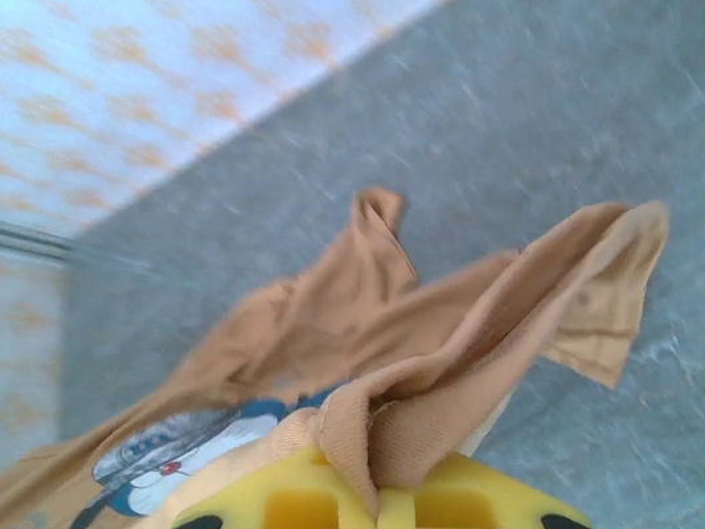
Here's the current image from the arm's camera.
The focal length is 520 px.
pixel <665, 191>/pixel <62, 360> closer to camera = pixel <665, 191>
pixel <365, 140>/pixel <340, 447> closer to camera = pixel <340, 447>
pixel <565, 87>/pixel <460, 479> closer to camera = pixel <460, 479>
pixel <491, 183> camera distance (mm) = 427
